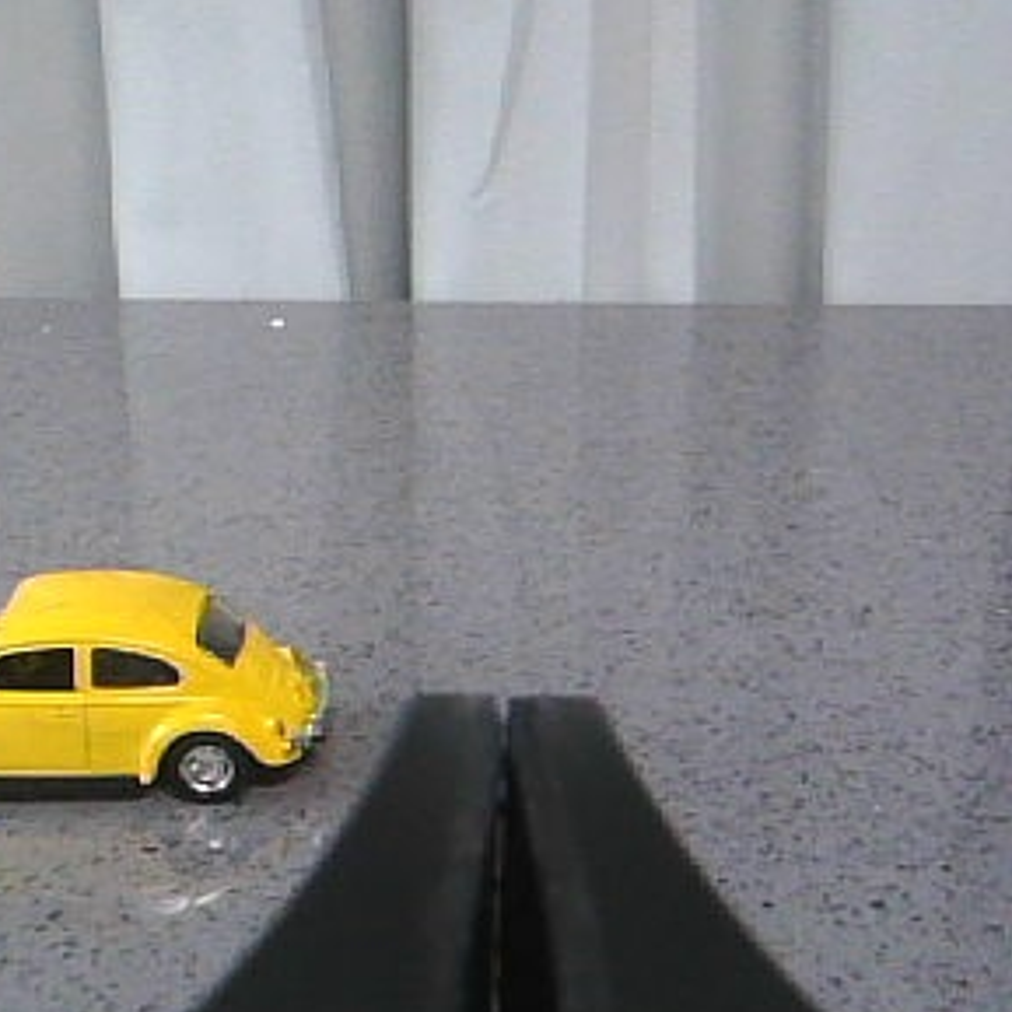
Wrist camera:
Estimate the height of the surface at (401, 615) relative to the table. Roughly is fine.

Its height is 0 cm.

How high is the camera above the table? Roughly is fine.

It's 20 cm up.

